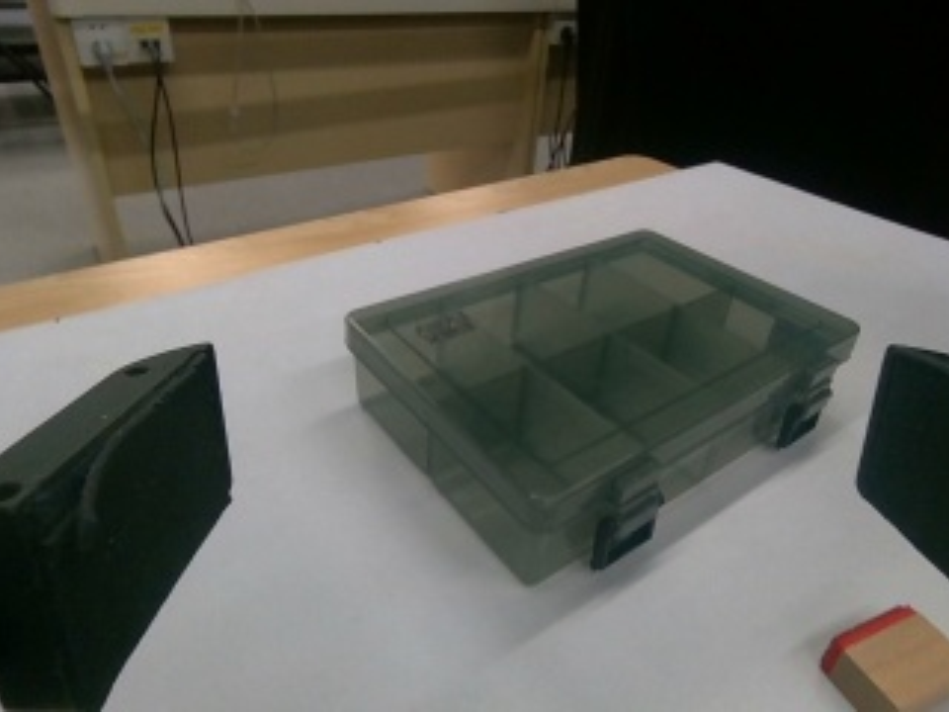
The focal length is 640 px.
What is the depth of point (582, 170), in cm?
67.2
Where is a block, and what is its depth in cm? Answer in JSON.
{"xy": [894, 663], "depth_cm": 19.2}
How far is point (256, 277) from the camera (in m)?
0.400
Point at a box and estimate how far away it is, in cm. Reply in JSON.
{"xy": [603, 390], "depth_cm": 25.1}
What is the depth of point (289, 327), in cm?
35.4
